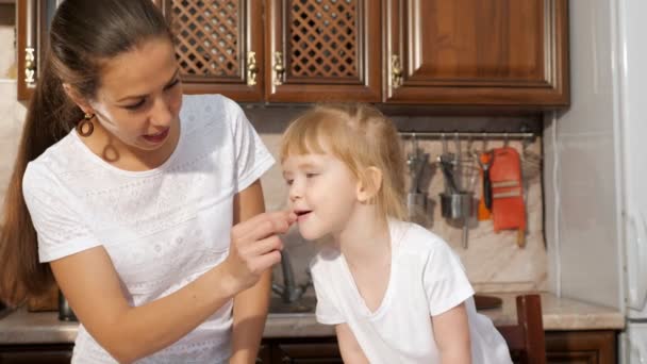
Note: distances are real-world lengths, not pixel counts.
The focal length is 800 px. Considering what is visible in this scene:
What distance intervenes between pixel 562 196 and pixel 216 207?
1.71 meters

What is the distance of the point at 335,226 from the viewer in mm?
1380

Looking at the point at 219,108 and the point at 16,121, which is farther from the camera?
the point at 16,121

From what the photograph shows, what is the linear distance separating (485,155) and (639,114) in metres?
0.63

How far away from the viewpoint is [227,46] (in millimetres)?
2471

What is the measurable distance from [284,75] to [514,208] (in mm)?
983

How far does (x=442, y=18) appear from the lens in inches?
99.9

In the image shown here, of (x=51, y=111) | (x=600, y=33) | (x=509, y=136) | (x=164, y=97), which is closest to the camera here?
(x=164, y=97)

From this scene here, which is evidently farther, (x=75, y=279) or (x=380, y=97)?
(x=380, y=97)

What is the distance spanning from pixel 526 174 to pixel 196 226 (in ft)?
6.06

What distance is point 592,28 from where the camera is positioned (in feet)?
8.14

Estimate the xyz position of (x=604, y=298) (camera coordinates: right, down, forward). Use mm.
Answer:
(853, 353, 2430)

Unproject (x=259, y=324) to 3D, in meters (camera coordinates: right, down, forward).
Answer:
(-0.11, 0.24, 1.36)

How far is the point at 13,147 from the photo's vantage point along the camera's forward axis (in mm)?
2727

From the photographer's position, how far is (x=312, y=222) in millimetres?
1331

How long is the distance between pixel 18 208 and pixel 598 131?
1.74m

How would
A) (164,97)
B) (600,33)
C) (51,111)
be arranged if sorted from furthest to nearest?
(600,33)
(51,111)
(164,97)

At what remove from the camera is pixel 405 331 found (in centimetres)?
138

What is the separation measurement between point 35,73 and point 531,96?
5.03 ft

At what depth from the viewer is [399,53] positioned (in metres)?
2.51

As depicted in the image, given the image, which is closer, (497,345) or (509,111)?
(497,345)

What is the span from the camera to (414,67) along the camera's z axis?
2.52m

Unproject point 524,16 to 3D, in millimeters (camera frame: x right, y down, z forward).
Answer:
(646, -533, 2580)
